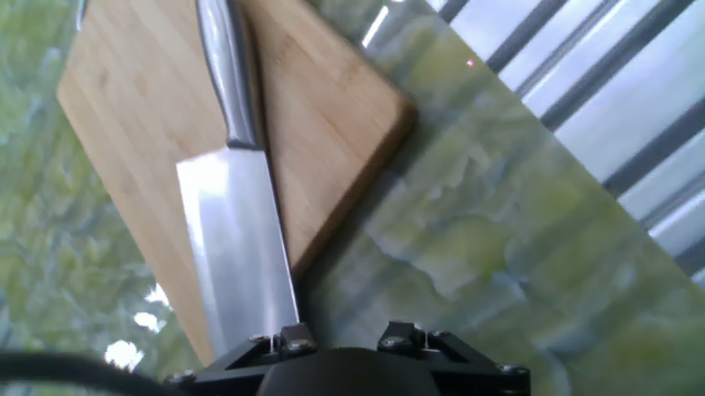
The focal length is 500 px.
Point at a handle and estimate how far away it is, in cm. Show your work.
Position in the image: (221, 21)
Opposite edges: (212, 78), (255, 69)
Size in the image = sqrt((255 - 212)^2 + (78 - 69)^2) = 44 px
Real size ≈ 2.9 cm
Depth = focal length * real size / size in the image = 500 * 2.9 / 44 = 33.0 cm
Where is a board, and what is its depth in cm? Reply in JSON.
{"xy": [136, 94], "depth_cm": 40.7}
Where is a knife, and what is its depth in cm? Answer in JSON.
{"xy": [231, 213], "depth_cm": 31.9}
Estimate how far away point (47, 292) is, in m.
0.548
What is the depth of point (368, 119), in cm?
26.9
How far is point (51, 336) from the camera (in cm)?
54.4
